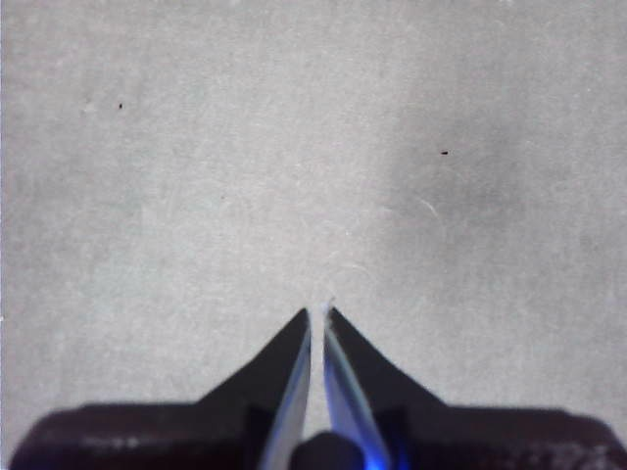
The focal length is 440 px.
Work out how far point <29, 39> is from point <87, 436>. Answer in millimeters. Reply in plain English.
Going straight from point <29, 39> to point <87, 436> covers 391 millimeters.

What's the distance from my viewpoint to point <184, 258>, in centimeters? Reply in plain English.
From the viewpoint of this photo, point <184, 258> is 31.4 centimeters away.

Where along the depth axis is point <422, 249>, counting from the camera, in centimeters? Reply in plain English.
The camera sees point <422, 249> at a depth of 32.8 centimeters.

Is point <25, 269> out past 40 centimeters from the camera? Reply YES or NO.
NO

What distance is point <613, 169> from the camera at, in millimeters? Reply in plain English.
Seen from the camera, point <613, 169> lies at a depth of 352 millimeters.

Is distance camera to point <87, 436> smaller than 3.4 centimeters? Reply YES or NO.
NO

